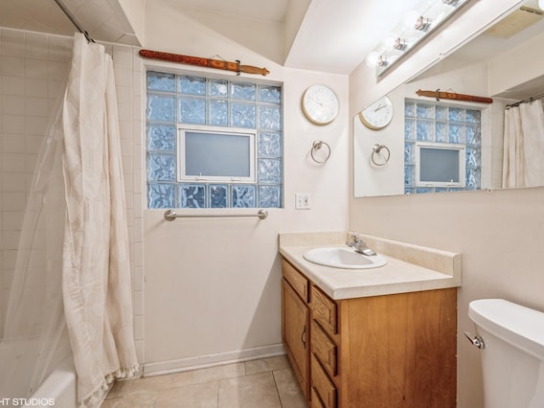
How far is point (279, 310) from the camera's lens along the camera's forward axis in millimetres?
1794

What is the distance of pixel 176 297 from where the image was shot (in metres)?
1.66

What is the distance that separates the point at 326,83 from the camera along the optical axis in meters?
1.83

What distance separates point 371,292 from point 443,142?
2.47ft

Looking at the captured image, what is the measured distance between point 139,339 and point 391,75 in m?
2.25

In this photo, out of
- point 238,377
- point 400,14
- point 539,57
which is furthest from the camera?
point 238,377

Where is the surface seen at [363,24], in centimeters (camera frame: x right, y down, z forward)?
(51, -99, 132)

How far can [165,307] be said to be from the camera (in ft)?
5.42

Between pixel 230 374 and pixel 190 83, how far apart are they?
1993mm

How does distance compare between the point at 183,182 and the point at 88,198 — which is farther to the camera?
the point at 183,182

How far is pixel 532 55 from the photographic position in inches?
28.8

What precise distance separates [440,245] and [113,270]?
5.68 ft

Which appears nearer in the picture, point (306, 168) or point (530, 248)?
point (530, 248)

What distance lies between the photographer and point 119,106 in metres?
1.56

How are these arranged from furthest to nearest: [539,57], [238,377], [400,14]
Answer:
[238,377]
[400,14]
[539,57]

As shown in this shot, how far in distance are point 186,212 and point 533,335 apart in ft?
5.42

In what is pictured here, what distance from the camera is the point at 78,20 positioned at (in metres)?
1.37

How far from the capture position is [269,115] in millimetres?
1870

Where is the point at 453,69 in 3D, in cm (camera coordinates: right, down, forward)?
(77, -57, 99)

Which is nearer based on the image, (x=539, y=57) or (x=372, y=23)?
(x=539, y=57)

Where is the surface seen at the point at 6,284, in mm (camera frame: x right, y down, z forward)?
(-1424, 436, 1392)

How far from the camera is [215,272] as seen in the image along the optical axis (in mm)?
1710

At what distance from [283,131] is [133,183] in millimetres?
1054
